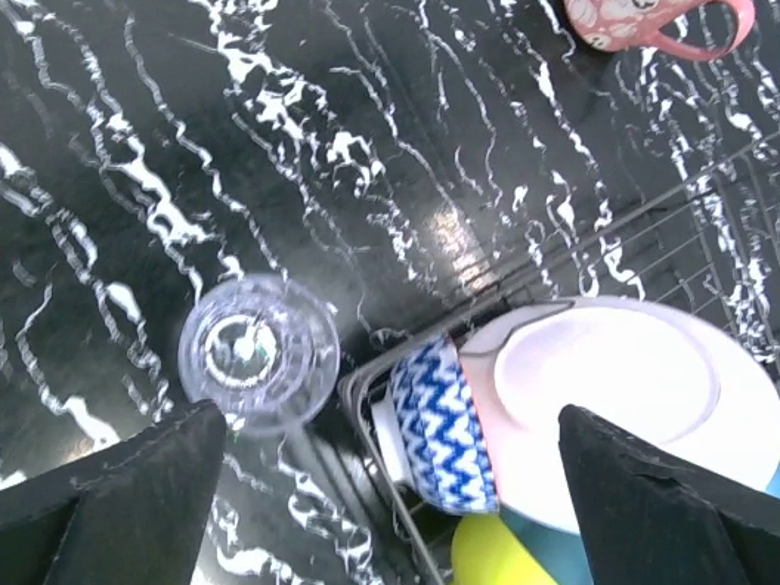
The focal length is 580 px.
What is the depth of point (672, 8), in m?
0.412
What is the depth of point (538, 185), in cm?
47.7
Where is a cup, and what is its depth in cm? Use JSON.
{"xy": [616, 14], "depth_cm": 44.2}
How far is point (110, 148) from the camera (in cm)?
35.2
